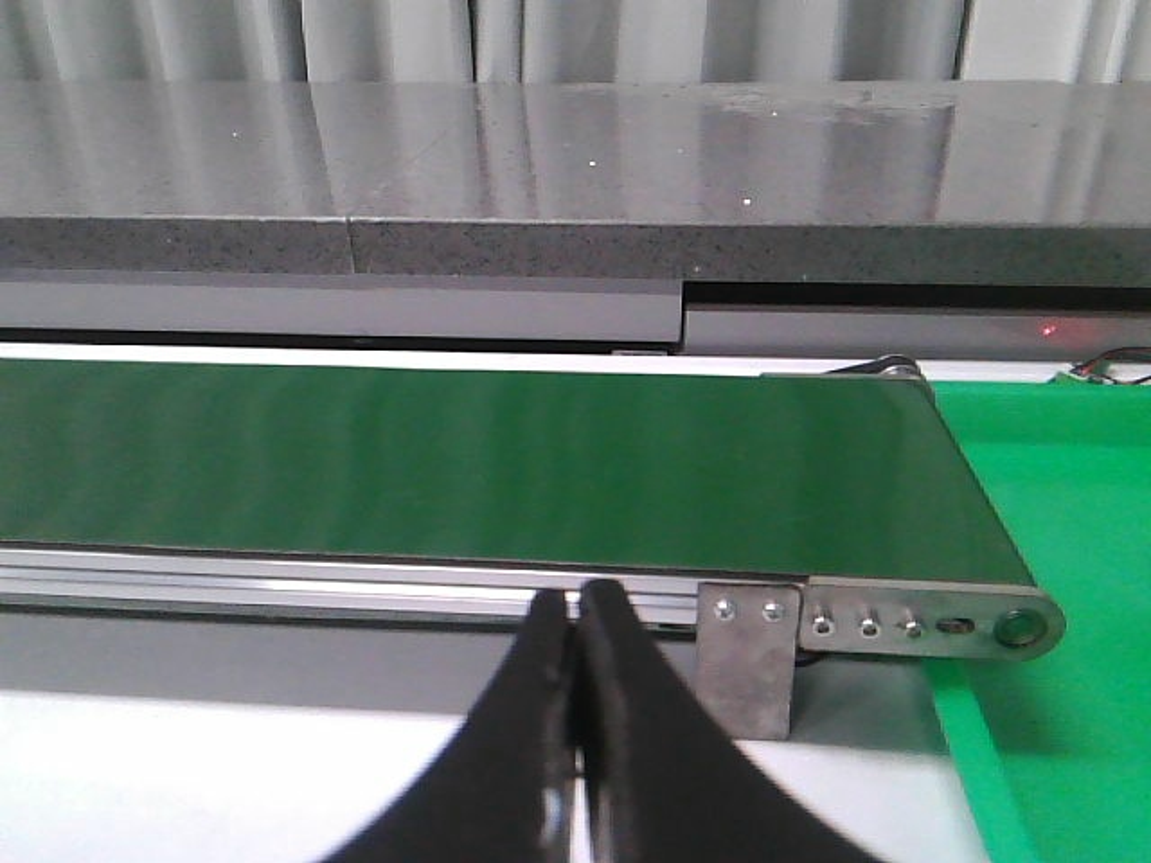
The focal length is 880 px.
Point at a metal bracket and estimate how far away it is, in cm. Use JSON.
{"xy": [745, 621], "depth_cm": 29.7}
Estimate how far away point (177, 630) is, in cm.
37.8
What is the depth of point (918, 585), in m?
0.28
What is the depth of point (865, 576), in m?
0.29
